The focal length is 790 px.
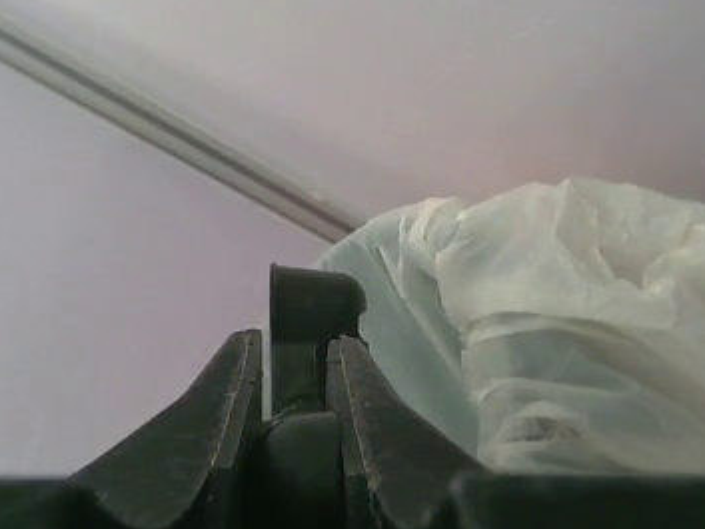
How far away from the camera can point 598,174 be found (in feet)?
1.80

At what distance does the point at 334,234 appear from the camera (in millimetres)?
826

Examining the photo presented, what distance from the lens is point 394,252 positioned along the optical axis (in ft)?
1.19

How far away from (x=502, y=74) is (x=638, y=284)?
25.8cm

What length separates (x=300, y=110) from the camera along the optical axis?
626 millimetres

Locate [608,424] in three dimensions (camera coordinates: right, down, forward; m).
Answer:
(0.076, 0.047, 0.238)

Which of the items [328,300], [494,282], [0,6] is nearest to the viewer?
[328,300]

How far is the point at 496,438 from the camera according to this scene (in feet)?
0.79

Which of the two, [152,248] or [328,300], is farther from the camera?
[152,248]

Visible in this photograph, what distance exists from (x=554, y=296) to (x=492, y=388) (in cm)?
3.5

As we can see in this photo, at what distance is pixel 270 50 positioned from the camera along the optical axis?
55.2cm

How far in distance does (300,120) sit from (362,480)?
586 millimetres

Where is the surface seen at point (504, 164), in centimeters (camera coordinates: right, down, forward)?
(11.1, -7.4, 58.5)

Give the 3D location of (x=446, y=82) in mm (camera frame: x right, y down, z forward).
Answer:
(60, -117, 508)

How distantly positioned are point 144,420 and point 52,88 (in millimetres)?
318

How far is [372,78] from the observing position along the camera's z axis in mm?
538

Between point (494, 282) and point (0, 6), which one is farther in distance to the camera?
point (0, 6)

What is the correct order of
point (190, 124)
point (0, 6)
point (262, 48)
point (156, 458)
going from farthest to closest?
point (190, 124)
point (0, 6)
point (262, 48)
point (156, 458)

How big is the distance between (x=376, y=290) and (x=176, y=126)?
419 mm

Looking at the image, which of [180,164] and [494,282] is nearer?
[494,282]

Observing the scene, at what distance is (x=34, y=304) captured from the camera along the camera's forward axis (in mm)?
685

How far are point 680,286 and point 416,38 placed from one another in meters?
0.28

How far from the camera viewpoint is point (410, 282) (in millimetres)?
360
